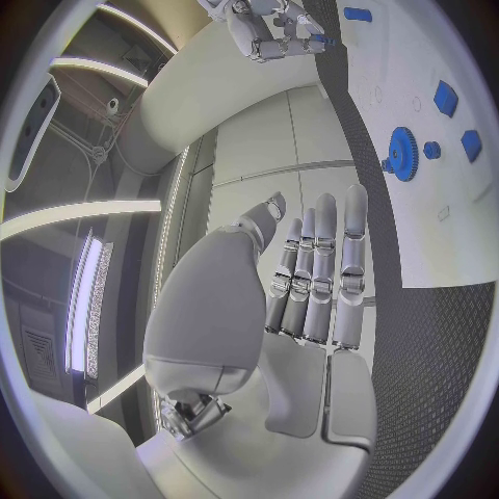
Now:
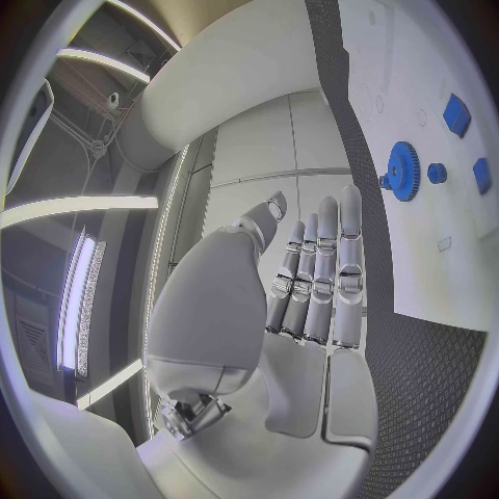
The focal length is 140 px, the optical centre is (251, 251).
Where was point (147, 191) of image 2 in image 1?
[149, 195]
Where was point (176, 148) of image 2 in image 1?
[176, 150]
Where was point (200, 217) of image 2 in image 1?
[203, 218]
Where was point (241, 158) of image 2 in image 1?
[242, 156]
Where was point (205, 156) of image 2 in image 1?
[205, 157]
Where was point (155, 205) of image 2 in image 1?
[158, 208]
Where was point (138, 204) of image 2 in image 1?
[141, 207]
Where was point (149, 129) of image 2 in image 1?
[149, 133]
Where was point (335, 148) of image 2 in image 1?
[335, 140]
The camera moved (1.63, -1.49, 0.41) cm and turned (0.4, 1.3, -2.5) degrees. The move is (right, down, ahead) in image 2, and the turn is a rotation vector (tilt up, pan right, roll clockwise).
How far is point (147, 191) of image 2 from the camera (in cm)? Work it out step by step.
In image 1: (149, 195)
Lens distortion: too large to triangulate
Estimated depth ≈ 141.9 cm
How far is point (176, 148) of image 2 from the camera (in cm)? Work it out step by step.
In image 1: (176, 150)
Lens distortion: too large to triangulate
Estimated depth ≈ 128.7 cm
